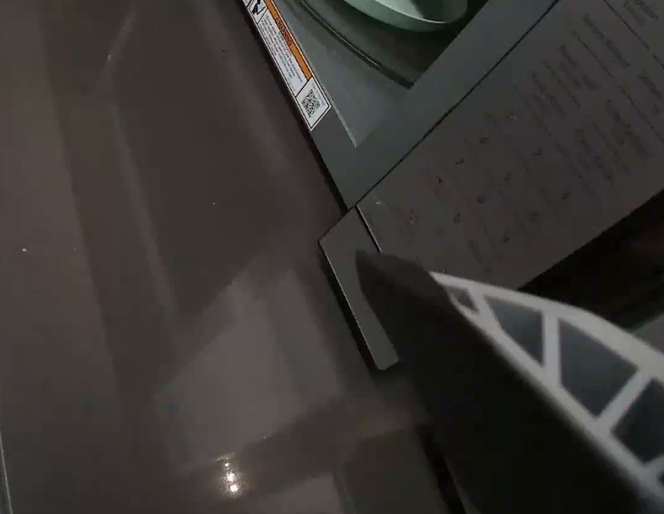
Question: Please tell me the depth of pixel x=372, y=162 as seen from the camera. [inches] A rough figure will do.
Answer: 15 in

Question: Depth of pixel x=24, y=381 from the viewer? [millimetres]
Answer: 269 mm

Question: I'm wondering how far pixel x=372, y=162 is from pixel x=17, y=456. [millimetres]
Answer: 262 mm

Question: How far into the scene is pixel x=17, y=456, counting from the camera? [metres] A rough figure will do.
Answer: 0.25 m

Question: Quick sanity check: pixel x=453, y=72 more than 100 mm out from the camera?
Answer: yes

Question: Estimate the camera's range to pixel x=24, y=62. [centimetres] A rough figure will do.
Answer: 35 cm

